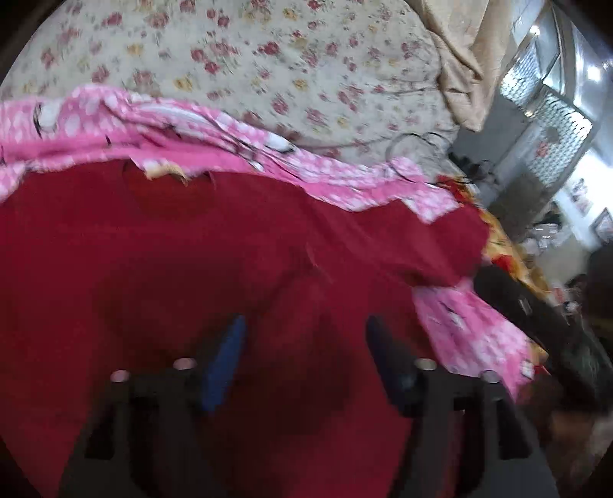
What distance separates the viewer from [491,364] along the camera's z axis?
0.209 metres

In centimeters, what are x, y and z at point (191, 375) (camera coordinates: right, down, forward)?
(-4.0, 4.2, 6.8)

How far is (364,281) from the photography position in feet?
0.663

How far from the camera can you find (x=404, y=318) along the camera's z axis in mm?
187

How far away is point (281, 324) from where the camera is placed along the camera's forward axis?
13.9 centimetres

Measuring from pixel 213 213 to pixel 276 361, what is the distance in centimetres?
12.6

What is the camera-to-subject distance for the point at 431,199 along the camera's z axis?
0.393 m

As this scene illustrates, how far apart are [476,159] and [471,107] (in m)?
0.271

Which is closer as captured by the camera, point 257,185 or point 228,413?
point 228,413

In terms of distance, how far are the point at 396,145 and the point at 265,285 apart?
17.51 inches

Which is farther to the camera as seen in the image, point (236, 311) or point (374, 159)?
point (374, 159)

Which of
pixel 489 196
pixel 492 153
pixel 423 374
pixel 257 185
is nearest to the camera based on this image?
pixel 423 374

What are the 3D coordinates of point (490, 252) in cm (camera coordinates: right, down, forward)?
(34.8, -0.9, 34.7)

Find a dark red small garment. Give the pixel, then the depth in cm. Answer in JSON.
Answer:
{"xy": [238, 252], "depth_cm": 16.4}

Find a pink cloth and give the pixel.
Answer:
(114,122)

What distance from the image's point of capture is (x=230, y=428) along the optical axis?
8.7 centimetres

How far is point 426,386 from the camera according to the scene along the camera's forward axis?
6.5 cm

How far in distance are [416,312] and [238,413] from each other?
0.562 feet

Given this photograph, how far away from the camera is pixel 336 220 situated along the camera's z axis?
25.8 centimetres
